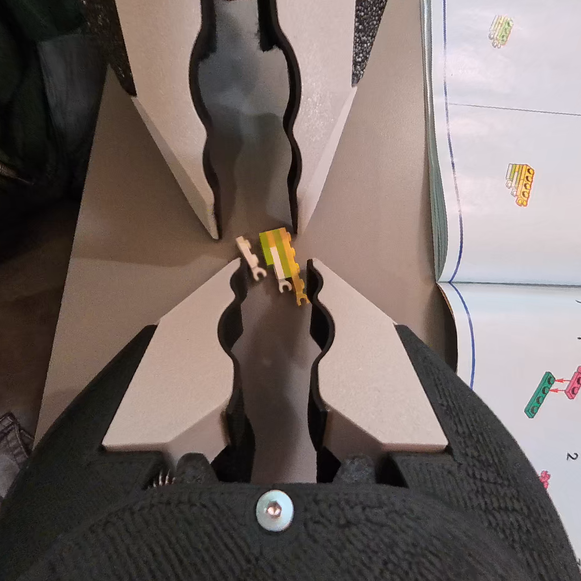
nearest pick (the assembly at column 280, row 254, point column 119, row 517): Point column 119, row 517.
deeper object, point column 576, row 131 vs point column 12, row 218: Point column 12, row 218.
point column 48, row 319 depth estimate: 246 mm.
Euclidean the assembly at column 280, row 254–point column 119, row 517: 115 mm.
